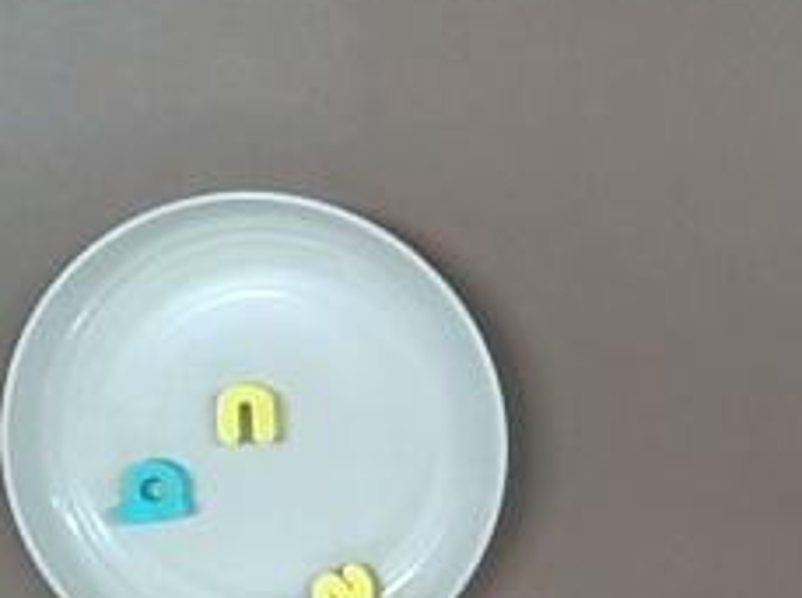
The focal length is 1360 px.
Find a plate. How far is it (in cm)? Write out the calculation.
Position in the image: (246, 540)
Edges: (1, 442), (506, 442)
Size in the image = 506 - 1 = 505 px
True size ≈ 19.8 cm
Depth = focal length × true size / size in the image = 1360 × 19.8 / 505 = 53.3 cm
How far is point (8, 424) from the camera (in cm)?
52.7
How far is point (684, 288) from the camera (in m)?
0.546
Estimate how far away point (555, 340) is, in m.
0.549
